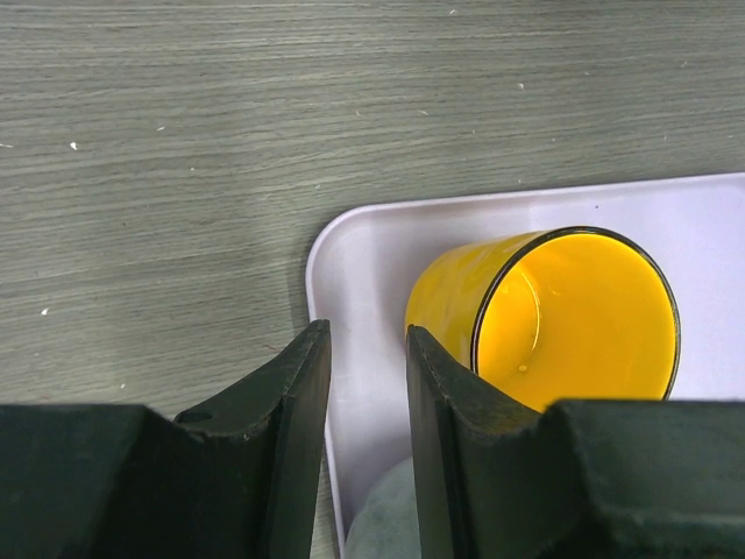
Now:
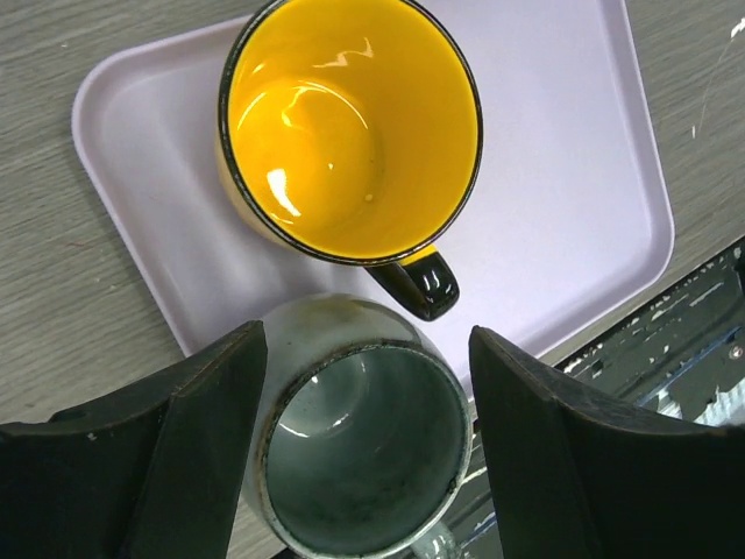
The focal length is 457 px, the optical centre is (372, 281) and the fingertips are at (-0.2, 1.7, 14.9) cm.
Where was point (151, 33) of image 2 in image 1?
[383, 189]
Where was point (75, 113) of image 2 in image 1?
[320, 238]
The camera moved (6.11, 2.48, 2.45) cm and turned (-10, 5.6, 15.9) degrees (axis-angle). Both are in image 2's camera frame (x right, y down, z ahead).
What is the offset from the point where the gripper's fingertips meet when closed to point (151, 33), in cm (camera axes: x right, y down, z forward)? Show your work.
In image 1: (383, 189)
Lens distortion: small
With the camera's turn undone = (383, 189) rotated by (10, -5.6, -15.9) degrees = (300, 109)
Parallax in x = 300 − 151 = 149 px
Pixels from centre = 300 − 372 = -72 px
Depth = (focal length × move right − pixels from centre × move ahead) / parallax = (457 × 6.11 − (-72) × 2.45) / 149 = (2792.27 − (-176.4)) / 149 = 2968.67 / 149 = 19.9 cm
Right of the camera ≈ -9.8 cm
Down from the camera ≈ -11.0 cm
Offset = (right, down, depth) − fingertips = (-9.8, -11.0, 19.9) − (-0.2, 1.7, 14.9) = (-9.6, -12.7, 5.0) cm
Would the fingertips close on that exact spot? no
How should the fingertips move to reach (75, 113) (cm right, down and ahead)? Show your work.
In image 1: (320, 238)
Lens distortion: small
With the camera's turn undone = (320, 238) rotated by (10, -5.6, -15.9) degrees = (251, 178)
Parallax in x = 251 − 75 = 176 px
Pixels from centre = 251 − 372 = -121 px
Depth = (focal length × move right − pixels from centre × move ahead) / parallax = (457 × 6.11 − (-121) × 2.45) / 176 = (2792.27 − (-296.45)) / 176 = 3088.72 / 176 = 17.5 cm
Right of the camera ≈ -11.5 cm
Down from the camera ≈ -6.6 cm
Offset = (right, down, depth) − fingertips = (-11.5, -6.6, 17.5) − (-0.2, 1.7, 14.9) = (-11.3, -8.3, 2.6) cm
Would the fingertips close on that exact spot? no
